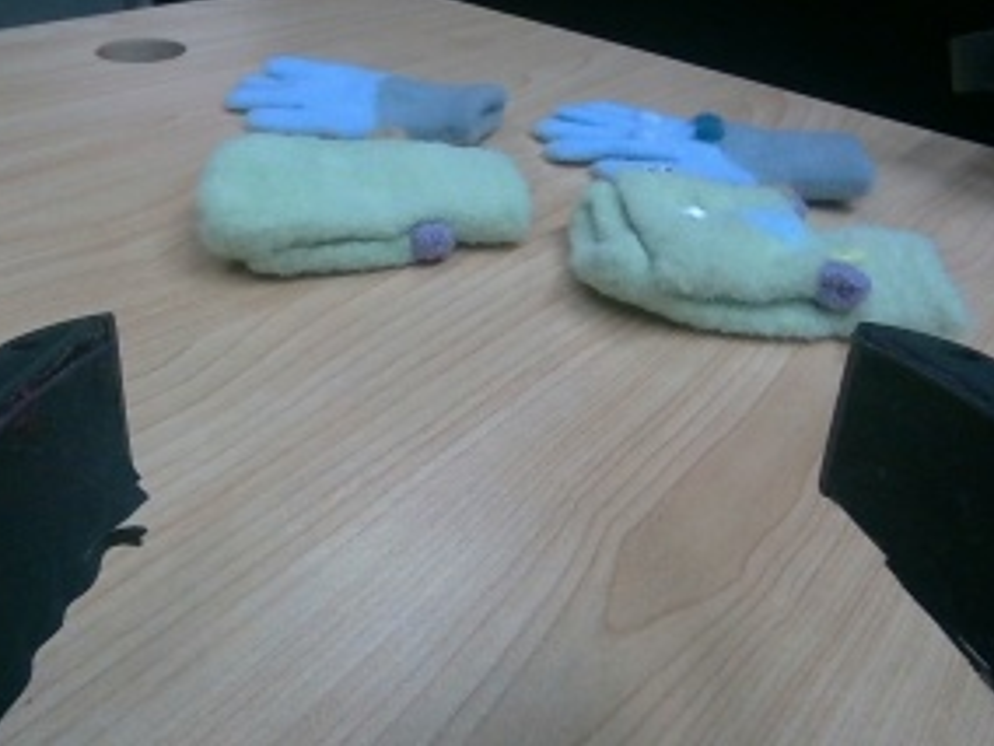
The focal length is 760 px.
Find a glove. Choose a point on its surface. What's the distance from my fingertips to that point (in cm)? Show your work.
Where the fingertips would meet: at (470, 376), depth ≈ 11.4 cm
Glove: at (309, 96), depth ≈ 35.8 cm
Forward = object depth − fingertip depth = 35.8 − 11.4 = 24.4 cm
Right of the fingertips ≈ -5.5 cm
Down from the fingertips ≈ -11.6 cm
Distance = √(forward² + right² + down²) = √(24.4² + (-5.5)² + (-11.6)²) = 27.6 cm
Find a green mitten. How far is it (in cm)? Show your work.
Location: (316, 204)
Edge pixels: (201, 204), (530, 204)
Size in pixels = 530 − 201 = 329 px
Actual size ≈ 11.0 cm
Distance from the camera = focal length × actual size / size in pixels = 760 × 11.0 / 329 = 25.4 cm
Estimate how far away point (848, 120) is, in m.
0.398
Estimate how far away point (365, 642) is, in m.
0.141
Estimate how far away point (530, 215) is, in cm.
26.3
